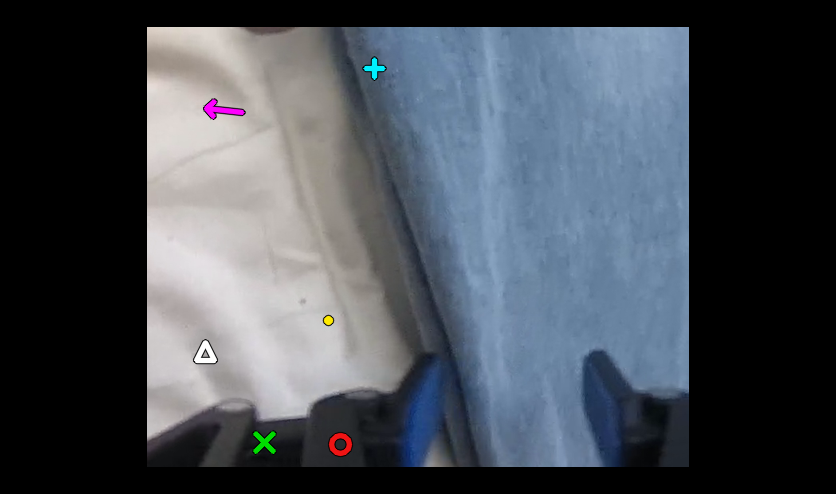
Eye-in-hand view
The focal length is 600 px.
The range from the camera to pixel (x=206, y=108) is 15.2cm.
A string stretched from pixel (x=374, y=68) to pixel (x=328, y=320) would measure 7.1cm.
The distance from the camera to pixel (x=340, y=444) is 8.8cm.
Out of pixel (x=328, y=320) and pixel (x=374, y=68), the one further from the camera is pixel (x=328, y=320).
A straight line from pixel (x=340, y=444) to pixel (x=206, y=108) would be 10.3cm long.
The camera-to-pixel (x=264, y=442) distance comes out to 9.6cm.
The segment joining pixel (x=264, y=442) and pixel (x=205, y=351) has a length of 6.5cm.
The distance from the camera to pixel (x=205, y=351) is 15.2cm.
